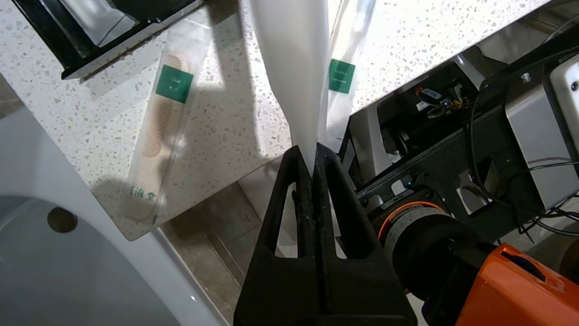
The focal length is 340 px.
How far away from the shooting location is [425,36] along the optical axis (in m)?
0.330

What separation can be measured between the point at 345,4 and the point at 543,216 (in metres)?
0.344

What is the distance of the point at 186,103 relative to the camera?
31.5 centimetres

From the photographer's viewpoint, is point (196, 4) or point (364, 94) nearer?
point (196, 4)

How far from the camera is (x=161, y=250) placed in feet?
1.893

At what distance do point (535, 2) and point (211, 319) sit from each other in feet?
2.175

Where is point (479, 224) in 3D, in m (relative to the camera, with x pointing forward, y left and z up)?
(0.408, -0.229, -0.075)

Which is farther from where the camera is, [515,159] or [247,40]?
[515,159]

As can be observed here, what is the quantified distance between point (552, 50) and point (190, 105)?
0.417 meters

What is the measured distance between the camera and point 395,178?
384mm

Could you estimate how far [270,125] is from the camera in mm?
331

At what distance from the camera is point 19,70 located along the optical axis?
29.1 centimetres

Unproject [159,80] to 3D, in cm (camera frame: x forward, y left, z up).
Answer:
(30.6, 11.8, 7.5)

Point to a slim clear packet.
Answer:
(344, 74)

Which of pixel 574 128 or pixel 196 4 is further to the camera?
pixel 574 128

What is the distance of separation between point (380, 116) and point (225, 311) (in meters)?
0.663

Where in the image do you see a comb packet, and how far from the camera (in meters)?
(161, 130), 0.317 meters

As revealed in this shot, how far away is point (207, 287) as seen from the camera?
0.635 metres

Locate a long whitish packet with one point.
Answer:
(290, 58)

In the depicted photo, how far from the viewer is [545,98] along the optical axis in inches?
14.76
